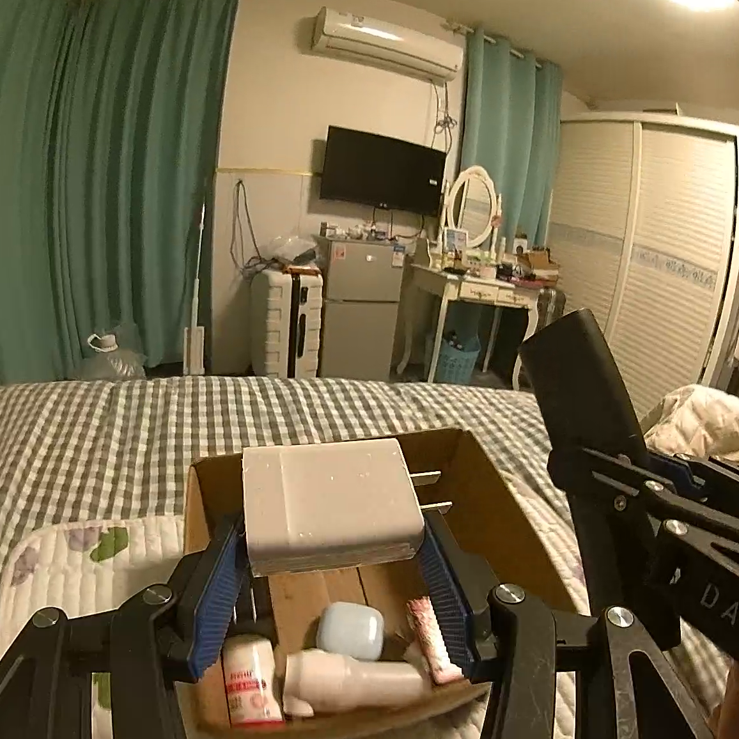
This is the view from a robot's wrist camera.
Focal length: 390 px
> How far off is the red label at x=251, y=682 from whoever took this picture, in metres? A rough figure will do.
0.21 m from the camera.
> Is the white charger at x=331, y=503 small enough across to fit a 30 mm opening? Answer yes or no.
no
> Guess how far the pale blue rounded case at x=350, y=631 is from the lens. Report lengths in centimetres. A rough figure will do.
I'd say 26 cm.
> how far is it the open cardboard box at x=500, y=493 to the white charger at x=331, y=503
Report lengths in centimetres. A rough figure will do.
The distance is about 20 cm.
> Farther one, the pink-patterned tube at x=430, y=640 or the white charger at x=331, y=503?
The pink-patterned tube sits farther back.
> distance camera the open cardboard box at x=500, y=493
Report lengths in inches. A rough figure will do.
Depth: 10 in.
